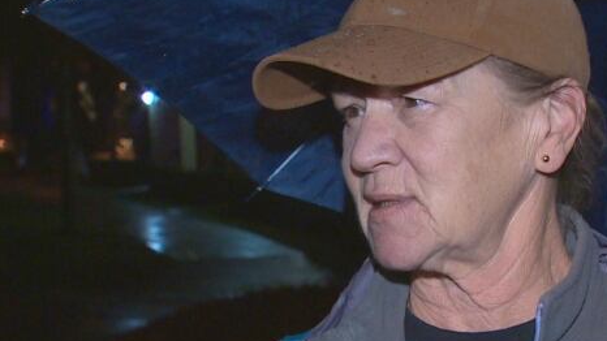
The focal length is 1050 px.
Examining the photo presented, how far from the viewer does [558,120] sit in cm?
221

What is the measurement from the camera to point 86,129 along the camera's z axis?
4268 centimetres

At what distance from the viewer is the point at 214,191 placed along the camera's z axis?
88.8 feet

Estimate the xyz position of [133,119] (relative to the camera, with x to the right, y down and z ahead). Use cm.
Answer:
(-602, -182, 3808)

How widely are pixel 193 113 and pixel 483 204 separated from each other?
964 millimetres

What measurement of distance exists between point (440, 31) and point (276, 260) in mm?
14729

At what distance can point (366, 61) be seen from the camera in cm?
201

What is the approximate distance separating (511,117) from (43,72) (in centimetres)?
2558

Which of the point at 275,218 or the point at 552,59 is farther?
the point at 275,218

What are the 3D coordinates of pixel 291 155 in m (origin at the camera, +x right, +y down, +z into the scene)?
(-0.03, -0.04, 2.86)

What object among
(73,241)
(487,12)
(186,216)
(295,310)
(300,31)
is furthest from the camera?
(186,216)

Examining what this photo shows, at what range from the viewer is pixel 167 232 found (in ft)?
69.3

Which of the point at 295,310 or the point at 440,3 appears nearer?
the point at 440,3

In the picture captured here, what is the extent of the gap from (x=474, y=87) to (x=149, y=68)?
96cm

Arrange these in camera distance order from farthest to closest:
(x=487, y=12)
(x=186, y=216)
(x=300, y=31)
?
(x=186, y=216)
(x=300, y=31)
(x=487, y=12)

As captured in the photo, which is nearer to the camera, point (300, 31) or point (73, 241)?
point (300, 31)

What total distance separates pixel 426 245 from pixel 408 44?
1.30 feet

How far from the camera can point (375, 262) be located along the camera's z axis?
236 cm

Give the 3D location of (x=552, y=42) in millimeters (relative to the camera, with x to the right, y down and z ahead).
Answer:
(511, -263, 2136)

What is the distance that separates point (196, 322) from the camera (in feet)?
33.5

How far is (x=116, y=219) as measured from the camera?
2364cm

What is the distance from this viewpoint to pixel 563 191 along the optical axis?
244cm

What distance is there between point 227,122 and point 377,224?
2.70 feet
